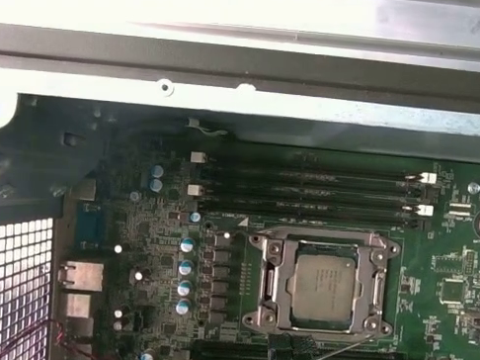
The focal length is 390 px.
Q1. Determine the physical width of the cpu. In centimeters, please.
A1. I'd put it at 4.3cm.

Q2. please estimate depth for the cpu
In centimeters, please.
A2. It's 26.3cm away.

